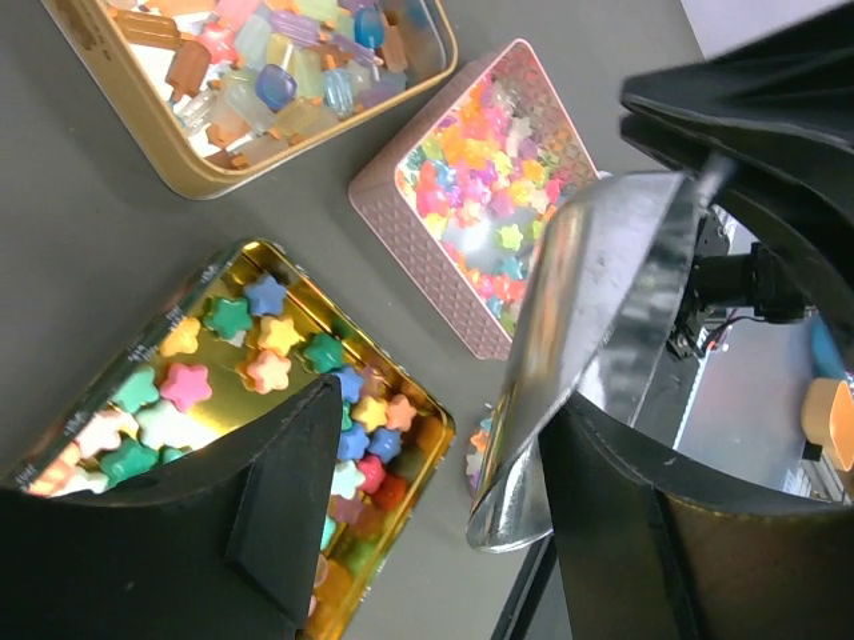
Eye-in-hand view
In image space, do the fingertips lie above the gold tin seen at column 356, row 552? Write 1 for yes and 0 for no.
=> 1
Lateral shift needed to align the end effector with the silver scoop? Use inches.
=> right: 1.5
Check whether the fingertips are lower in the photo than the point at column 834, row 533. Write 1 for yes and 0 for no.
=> 0
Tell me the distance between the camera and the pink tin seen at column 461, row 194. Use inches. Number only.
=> 14.9
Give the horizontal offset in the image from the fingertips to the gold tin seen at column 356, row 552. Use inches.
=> left: 1.9
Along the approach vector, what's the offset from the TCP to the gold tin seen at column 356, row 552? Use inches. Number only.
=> 0.5
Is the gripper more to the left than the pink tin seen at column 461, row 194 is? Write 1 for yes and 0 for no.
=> 1
